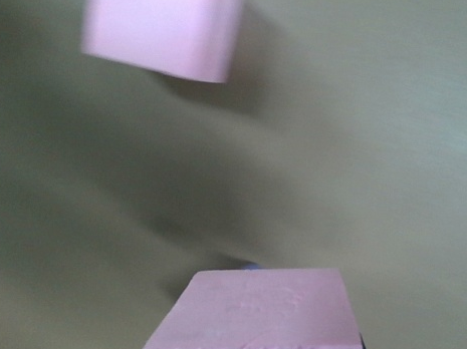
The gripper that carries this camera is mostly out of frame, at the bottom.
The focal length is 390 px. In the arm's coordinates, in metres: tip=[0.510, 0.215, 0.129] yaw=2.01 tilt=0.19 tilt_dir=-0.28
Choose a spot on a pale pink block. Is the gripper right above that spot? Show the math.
Pale pink block: at (162, 17)
Spot straight below the gripper: (298, 238)
Gap right in the picture ~ -0.067 m
Gap up in the picture ~ 0.144 m
Picture right, in the arm's axes = (cos(yaw), sin(yaw)) = (cos(2.01), sin(2.01)) = (-0.425, 0.905)
Picture up, in the arm's axes = (-sin(yaw), cos(yaw)) = (-0.905, -0.425)
Move = gap right * picture right + gap up * picture up = -0.067 * (-0.425, 0.905) + 0.144 * (-0.905, -0.425) = (-0.102, -0.122) m
New position = tip + move = (0.510, 0.215) + (-0.102, -0.122) = (0.408, 0.093) m
Length of the move = sqrt((-0.102)**2 + (-0.122)**2) = 0.159 m
Lined up (within 0.02 m)? 0.159 >= 0.02, so no
